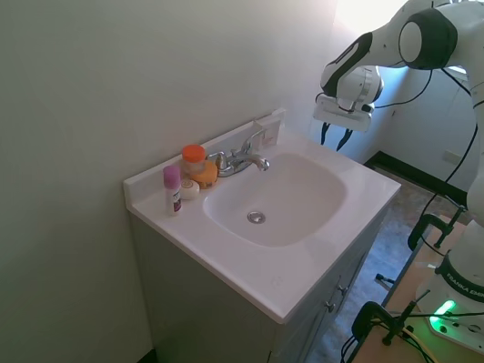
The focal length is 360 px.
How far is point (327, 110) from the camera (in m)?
1.199
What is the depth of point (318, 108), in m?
1.196
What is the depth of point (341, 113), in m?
1.198
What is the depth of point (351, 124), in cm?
121.5
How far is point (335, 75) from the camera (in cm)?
97.8
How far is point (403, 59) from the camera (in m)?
0.829
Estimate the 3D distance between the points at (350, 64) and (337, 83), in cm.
8.6
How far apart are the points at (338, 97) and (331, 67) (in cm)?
8.6
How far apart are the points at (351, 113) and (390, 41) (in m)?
0.383
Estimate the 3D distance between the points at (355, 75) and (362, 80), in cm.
2.6
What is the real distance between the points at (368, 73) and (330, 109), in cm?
19.9
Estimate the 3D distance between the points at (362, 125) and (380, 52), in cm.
38.2
